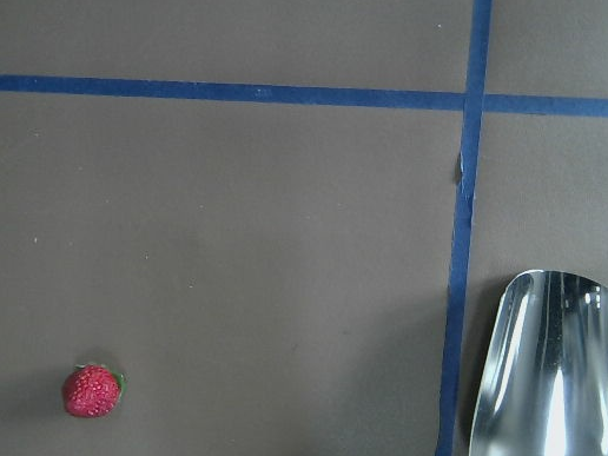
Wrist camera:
Which side of centre would the metal scoop near (566, 443) appear on in a copy of this photo wrongly mirrored left-to-right twice, right or left?
Answer: Right.
If the arm picks up the metal scoop near (566, 443) and sets it down on the strawberry near (94, 388), is its sideways motion in the image rightward?
Answer: No.
